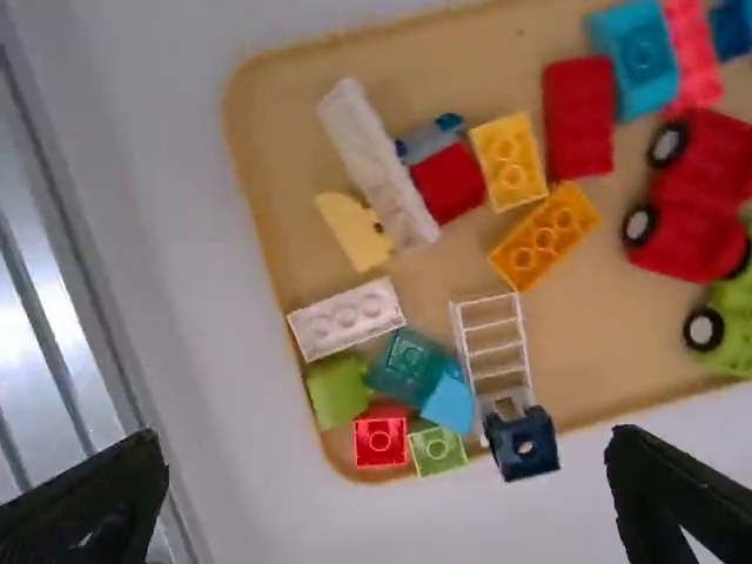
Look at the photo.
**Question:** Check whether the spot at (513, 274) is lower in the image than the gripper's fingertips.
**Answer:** no

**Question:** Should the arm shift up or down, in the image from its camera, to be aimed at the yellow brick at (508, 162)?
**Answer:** up

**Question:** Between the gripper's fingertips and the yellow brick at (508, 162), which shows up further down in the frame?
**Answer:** the gripper's fingertips

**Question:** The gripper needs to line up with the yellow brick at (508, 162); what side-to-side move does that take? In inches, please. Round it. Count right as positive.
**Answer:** 3

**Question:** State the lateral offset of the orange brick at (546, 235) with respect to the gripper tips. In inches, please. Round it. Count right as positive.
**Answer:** 4

